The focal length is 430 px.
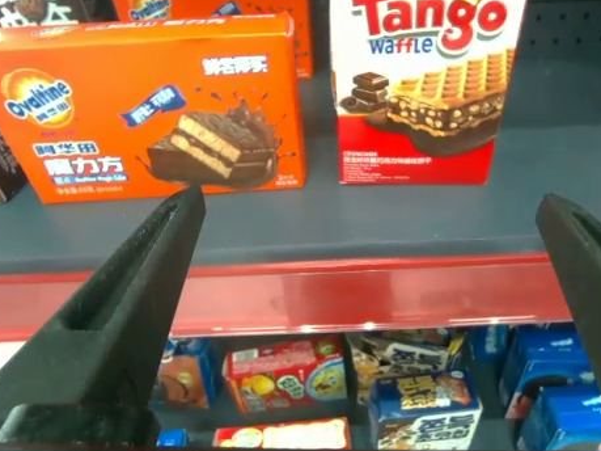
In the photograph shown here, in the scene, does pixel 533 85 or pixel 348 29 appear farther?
pixel 533 85

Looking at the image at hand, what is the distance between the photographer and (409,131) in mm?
260

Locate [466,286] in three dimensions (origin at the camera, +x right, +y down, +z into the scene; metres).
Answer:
(0.093, 0.034, 0.237)

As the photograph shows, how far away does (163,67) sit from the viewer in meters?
0.24

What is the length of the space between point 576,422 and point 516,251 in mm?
322

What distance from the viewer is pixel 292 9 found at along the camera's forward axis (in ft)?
1.29

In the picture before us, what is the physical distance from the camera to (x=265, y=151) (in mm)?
272

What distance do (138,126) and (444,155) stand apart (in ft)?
0.61

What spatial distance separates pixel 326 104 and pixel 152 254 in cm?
30.8

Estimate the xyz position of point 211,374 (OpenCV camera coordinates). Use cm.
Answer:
(-11.6, 19.7, 59.1)

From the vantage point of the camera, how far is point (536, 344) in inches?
19.57

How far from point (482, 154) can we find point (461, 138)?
0.062 feet

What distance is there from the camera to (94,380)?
0.07 meters

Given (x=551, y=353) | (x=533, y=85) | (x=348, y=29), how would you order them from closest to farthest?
(x=348, y=29)
(x=533, y=85)
(x=551, y=353)

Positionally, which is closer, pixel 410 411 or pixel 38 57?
pixel 38 57

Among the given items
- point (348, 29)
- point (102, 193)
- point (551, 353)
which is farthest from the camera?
point (551, 353)

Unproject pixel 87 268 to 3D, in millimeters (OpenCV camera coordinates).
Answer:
(-120, 24, 258)

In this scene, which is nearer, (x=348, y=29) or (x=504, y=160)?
(x=348, y=29)

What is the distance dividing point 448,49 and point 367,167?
0.08m

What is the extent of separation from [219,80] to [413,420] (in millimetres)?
365

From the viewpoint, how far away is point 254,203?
0.28 metres

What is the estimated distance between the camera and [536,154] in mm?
306

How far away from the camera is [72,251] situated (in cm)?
26.2
